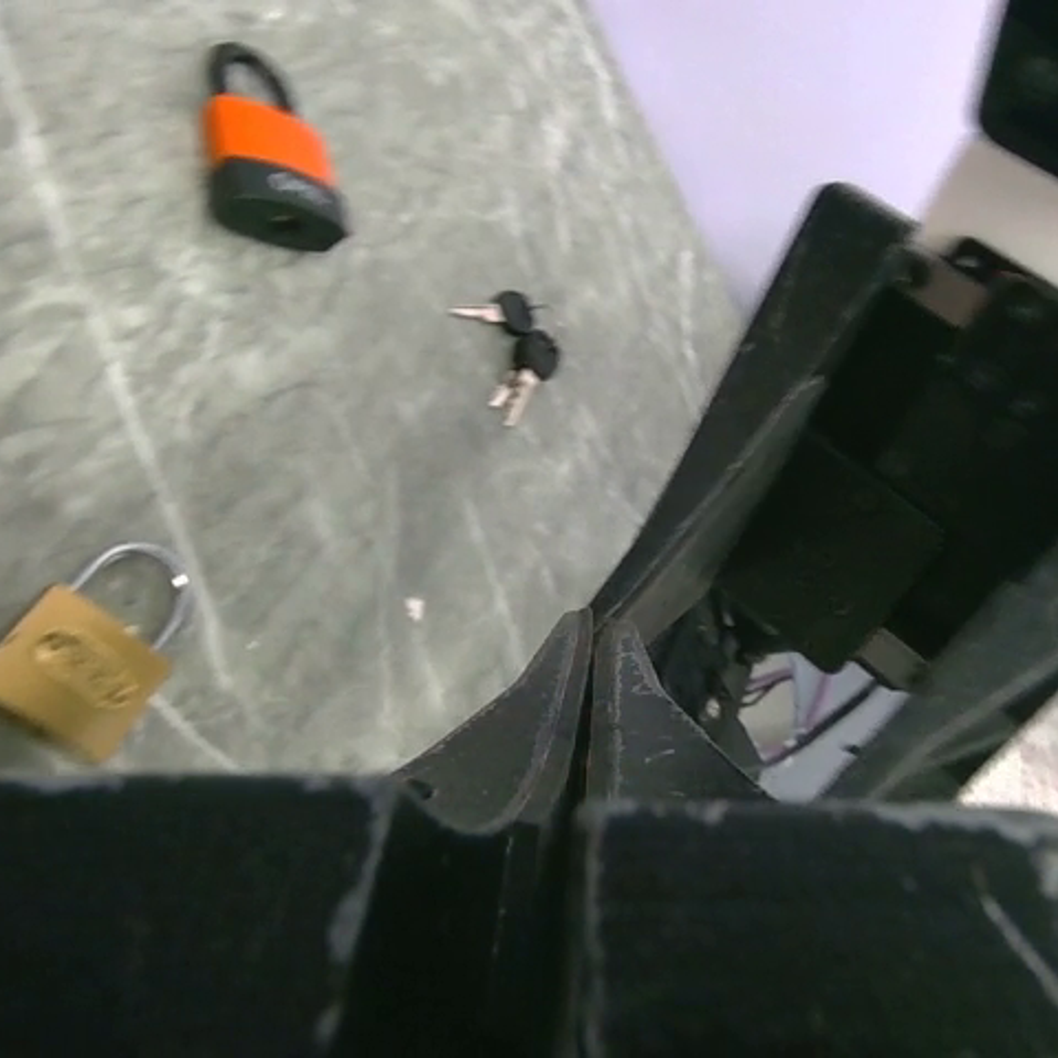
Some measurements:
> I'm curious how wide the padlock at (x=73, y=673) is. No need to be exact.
4 centimetres
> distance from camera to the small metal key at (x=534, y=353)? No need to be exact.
41 centimetres
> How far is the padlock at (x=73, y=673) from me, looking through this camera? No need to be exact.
21 centimetres
